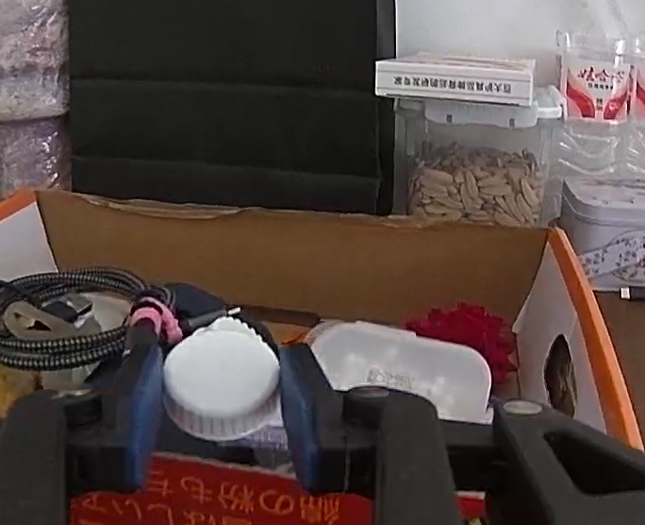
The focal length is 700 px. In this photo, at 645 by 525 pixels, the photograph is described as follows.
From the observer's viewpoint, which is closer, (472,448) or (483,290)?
(472,448)

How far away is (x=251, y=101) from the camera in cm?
50.1

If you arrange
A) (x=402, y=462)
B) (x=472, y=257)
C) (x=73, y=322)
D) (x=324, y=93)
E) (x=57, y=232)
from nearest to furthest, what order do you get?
1. (x=402, y=462)
2. (x=73, y=322)
3. (x=472, y=257)
4. (x=57, y=232)
5. (x=324, y=93)

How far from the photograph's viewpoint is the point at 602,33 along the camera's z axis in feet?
1.653

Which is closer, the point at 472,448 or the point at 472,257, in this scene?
the point at 472,448

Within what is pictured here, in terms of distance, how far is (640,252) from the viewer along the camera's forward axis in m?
0.455

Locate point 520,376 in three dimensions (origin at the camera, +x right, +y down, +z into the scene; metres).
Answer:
(0.106, 0.061, 0.359)

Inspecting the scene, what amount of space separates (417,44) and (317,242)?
0.827 feet

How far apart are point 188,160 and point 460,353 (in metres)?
0.350

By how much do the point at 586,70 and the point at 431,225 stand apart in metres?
0.221

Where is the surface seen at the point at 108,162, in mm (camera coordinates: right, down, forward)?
(-172, -80, 546)

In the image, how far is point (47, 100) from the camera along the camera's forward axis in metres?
0.538

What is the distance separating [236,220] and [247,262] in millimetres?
27

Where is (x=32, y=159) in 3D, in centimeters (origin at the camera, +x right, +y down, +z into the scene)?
(-25.1, -8.8, 56.8)

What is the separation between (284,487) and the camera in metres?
0.188

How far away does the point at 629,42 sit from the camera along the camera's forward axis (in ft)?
1.632

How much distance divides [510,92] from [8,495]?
378 millimetres

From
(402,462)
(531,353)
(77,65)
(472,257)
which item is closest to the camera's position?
(402,462)

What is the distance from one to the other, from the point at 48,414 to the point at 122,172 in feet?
1.593

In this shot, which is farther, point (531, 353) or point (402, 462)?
point (531, 353)

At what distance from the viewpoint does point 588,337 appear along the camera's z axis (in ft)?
0.883

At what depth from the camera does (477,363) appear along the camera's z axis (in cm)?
23.3

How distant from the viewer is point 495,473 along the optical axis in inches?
3.62
